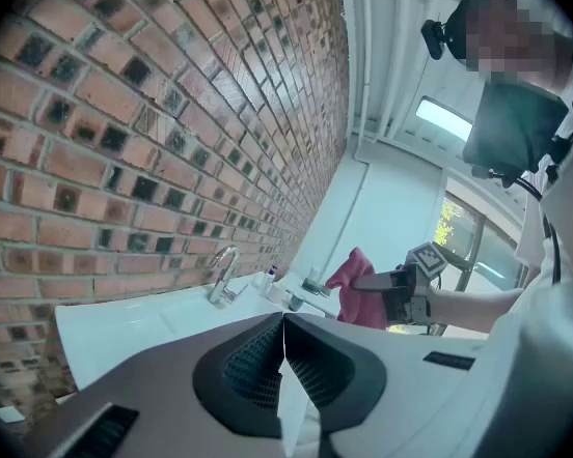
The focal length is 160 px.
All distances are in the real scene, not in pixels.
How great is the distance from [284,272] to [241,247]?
1129mm

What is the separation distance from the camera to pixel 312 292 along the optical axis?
1414 millimetres

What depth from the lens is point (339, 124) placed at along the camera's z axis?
3.971ft

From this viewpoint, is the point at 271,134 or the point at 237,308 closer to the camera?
the point at 271,134

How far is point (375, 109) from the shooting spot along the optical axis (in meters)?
1.540

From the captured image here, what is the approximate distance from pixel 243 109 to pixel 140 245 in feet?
1.456

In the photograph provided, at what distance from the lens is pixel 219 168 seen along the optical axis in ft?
1.347

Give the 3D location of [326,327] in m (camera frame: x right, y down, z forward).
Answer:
(0.022, 0.055, 0.076)

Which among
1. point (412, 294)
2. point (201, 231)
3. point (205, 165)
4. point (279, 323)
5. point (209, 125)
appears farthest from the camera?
point (201, 231)

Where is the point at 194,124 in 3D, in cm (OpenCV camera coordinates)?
(-20.5, -23.6, 28.6)

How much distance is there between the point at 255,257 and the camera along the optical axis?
0.898 metres

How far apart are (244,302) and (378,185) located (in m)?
1.926

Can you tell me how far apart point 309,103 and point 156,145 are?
706 millimetres

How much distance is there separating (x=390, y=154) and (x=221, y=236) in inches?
88.90

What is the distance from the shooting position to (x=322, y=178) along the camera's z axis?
142.9cm

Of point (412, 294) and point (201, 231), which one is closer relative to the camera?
point (412, 294)

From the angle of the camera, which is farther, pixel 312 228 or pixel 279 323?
pixel 312 228

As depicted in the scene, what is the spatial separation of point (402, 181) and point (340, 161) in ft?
2.721

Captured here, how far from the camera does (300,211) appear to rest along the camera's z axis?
1274 mm

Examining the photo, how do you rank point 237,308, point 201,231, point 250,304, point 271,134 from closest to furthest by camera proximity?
point 201,231
point 271,134
point 237,308
point 250,304

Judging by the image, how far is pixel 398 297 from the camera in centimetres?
23.4

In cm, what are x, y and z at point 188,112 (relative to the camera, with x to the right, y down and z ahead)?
(-20.8, -25.1, 25.8)

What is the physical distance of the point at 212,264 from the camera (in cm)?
43.4
